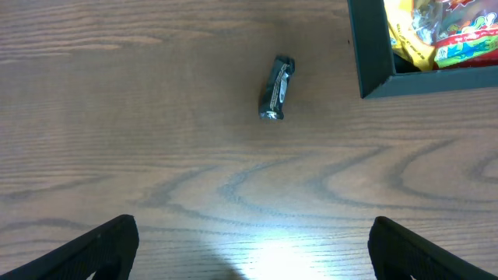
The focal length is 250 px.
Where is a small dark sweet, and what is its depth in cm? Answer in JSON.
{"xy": [282, 70], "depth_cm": 31.3}
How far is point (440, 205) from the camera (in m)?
0.303
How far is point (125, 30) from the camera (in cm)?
36.0
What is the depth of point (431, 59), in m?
0.290
